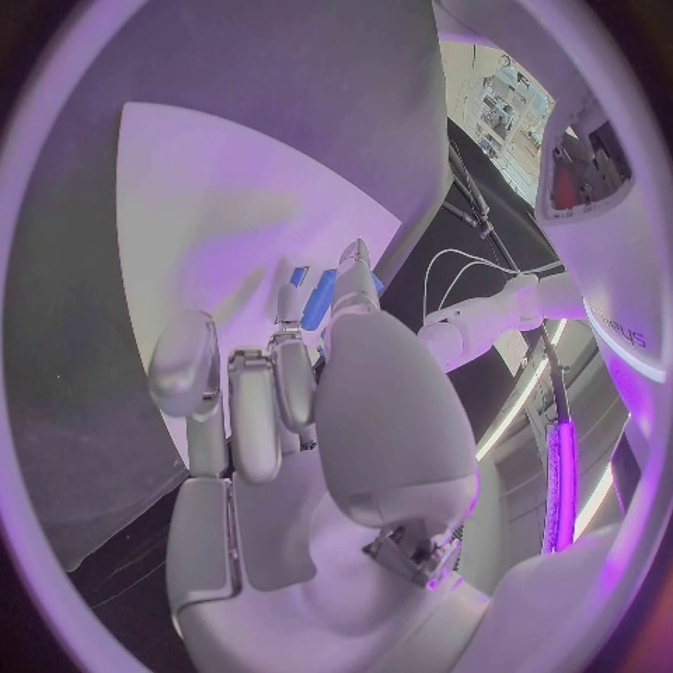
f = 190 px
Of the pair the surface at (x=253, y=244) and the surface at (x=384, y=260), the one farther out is the surface at (x=384, y=260).
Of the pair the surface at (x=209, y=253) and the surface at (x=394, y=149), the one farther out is the surface at (x=394, y=149).
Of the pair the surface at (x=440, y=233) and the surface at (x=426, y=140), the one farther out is the surface at (x=440, y=233).
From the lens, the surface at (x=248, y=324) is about 159 mm away.
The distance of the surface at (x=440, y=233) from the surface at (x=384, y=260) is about 443 mm.
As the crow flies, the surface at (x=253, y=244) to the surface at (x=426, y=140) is 255 mm.
